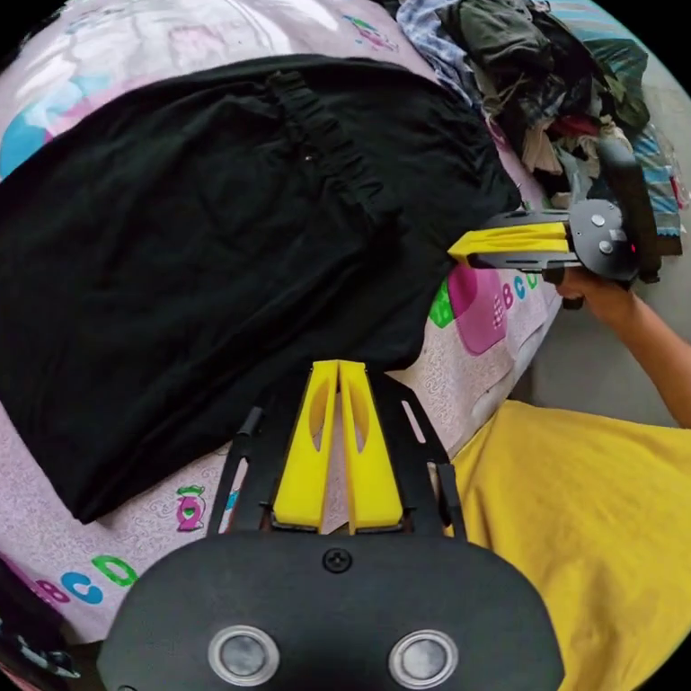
Next: the spot at pixel (315, 308) or the spot at pixel (150, 421), which is closer to the camera?
The spot at pixel (150, 421).
Which object has the greater depth, the spot at pixel (190, 452) or the spot at pixel (373, 209)?
The spot at pixel (373, 209).
Measure the straight-line distance from the spot at pixel (459, 301) to the spot at pixel (150, 421).
15.9 inches.
How far off is the spot at pixel (459, 301) from whoever took this picture?
14.2 inches.
How far does the camera sit from the spot at pixel (234, 226)?
7.8 inches.
Quick one: depth of the spot at pixel (358, 352)?
9.9 inches.
What's the straight distance from the spot at pixel (315, 308) over to the spot at pixel (373, 209)?
4.2 inches.
